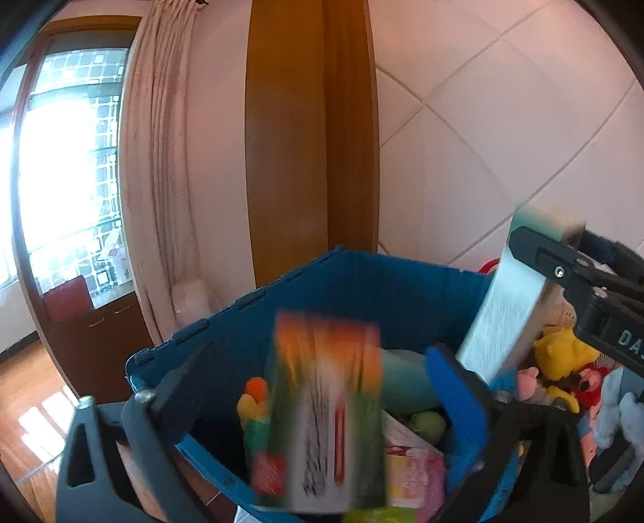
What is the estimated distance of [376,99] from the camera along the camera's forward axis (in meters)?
0.577

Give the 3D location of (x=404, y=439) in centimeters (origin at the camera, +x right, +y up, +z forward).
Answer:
(11.6, -23.5, 27.3)

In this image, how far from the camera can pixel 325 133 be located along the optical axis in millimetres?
586

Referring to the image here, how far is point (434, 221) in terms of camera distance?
669 mm

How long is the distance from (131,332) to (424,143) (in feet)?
4.915

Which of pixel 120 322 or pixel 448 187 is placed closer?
pixel 448 187

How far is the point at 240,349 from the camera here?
0.363 metres

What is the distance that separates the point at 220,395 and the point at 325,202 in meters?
0.527

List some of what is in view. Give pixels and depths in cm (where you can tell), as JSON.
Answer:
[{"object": "wooden pillar", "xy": [310, 133], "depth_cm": 59.7}, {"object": "blurred orange-and-green box", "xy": [326, 410]}, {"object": "open blue crate", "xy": [362, 282], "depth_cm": 64.0}]

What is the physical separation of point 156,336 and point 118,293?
0.310 meters

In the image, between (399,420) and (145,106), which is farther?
(145,106)

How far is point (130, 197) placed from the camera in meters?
0.789

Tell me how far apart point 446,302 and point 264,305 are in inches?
16.37

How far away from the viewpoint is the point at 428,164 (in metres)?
0.618

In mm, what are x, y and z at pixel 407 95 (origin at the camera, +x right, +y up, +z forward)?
(256, 526, 564)

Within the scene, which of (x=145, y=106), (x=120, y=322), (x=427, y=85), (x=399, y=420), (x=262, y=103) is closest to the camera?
(x=399, y=420)

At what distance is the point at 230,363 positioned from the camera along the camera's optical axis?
0.347 m

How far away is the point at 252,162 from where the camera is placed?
714mm
